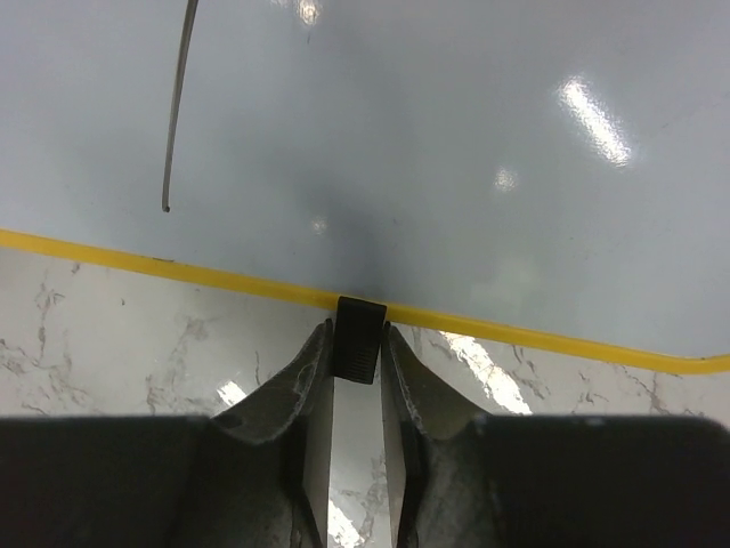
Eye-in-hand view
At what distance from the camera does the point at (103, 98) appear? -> 152 millimeters
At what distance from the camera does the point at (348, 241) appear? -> 153 millimeters
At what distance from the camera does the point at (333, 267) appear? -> 154 millimeters
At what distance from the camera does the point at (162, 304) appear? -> 154 millimeters
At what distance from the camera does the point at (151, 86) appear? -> 152 millimeters
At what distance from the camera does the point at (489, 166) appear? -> 146 millimeters
